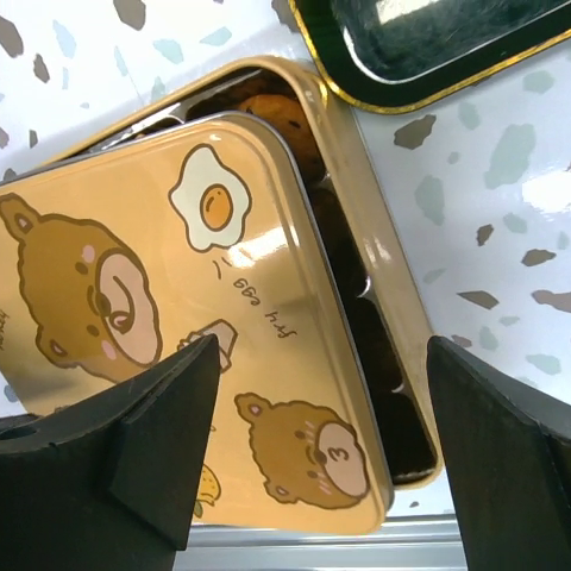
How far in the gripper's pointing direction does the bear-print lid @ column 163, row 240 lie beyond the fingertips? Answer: 3.8 centimetres
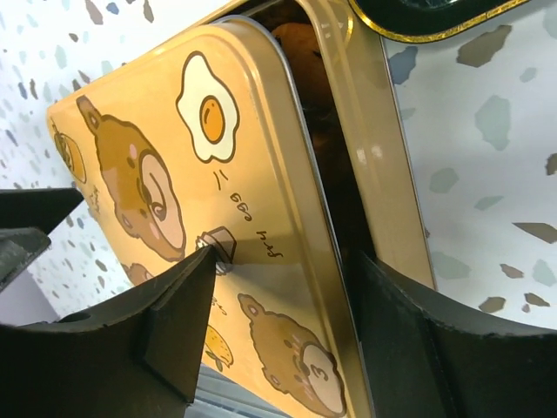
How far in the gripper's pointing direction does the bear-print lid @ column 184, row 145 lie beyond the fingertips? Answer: 1.7 centimetres
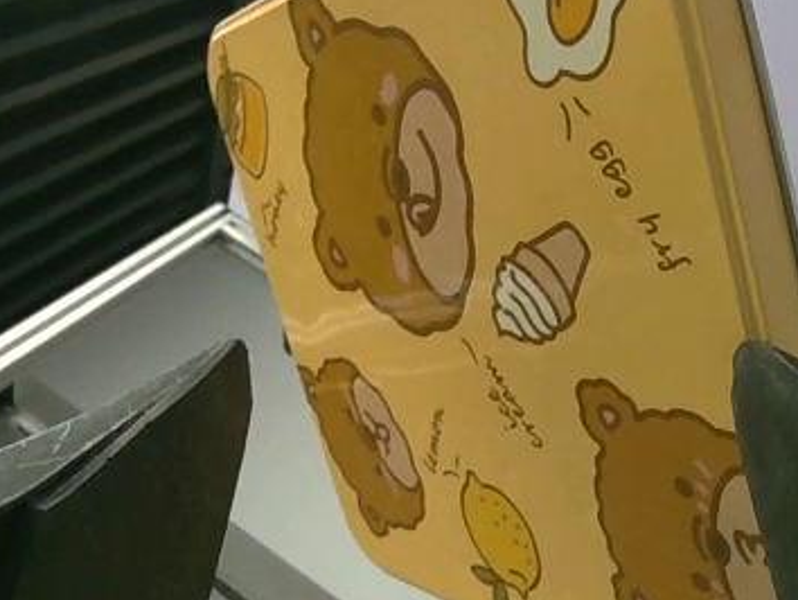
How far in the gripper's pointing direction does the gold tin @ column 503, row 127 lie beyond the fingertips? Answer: 5.5 centimetres
